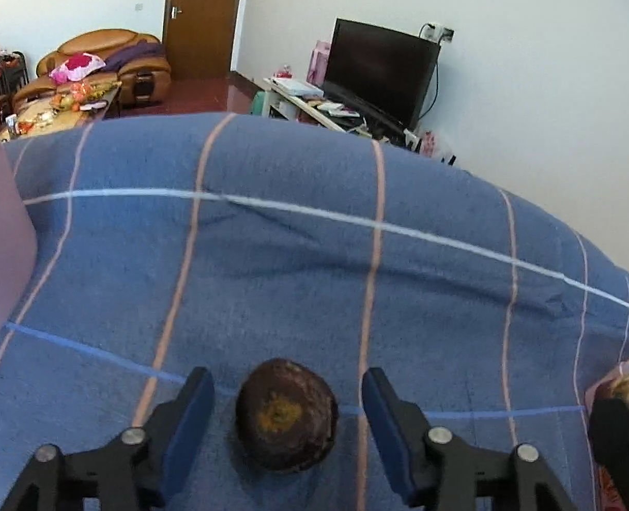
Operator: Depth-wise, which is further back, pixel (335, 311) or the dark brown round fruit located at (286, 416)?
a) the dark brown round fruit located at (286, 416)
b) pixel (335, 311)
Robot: b
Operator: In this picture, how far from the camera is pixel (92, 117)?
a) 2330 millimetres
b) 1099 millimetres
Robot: b
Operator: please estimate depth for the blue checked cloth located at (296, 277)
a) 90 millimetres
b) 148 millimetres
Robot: b
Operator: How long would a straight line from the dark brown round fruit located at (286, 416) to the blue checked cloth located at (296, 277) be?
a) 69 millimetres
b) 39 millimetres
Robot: a
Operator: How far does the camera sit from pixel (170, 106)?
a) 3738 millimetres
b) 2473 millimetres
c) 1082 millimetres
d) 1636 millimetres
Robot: b
